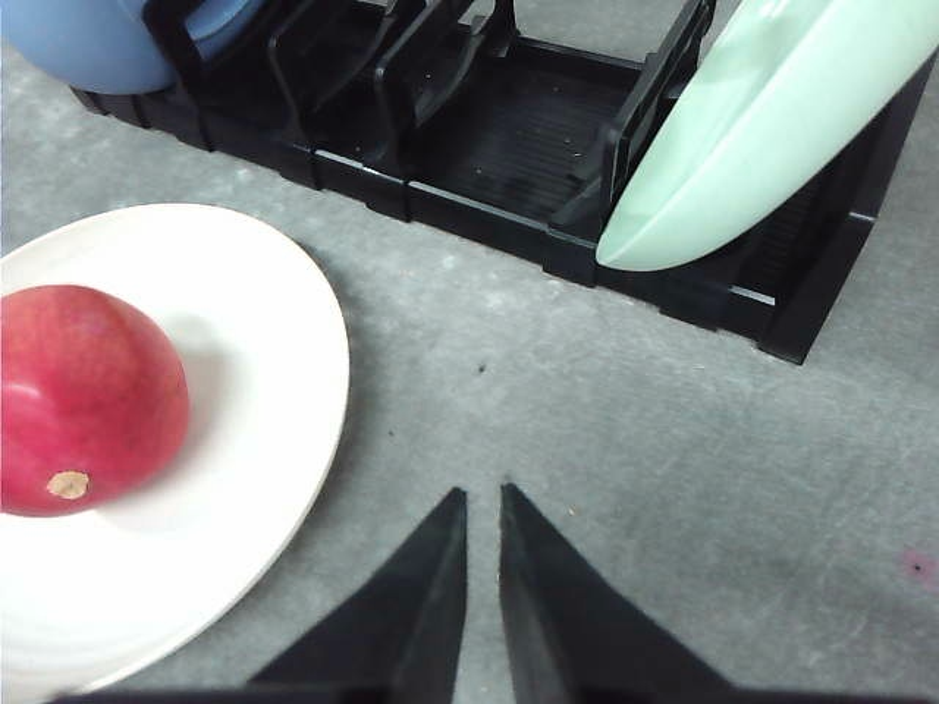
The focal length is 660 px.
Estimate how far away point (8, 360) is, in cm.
19.6
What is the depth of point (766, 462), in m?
0.230
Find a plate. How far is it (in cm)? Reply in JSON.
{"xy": [106, 587], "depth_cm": 23.7}
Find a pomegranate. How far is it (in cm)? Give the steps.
Pixel: (96, 396)
Endpoints: (94, 289), (94, 505)
Apparent span = 505 - 289 = 216 px
Actual span ≈ 7.2 cm
Depth = focal length · actual span / apparent span = 660 · 7.2 / 216 = 22.0 cm
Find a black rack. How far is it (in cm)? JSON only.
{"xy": [501, 138], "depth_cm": 31.7}
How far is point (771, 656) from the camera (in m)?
0.201
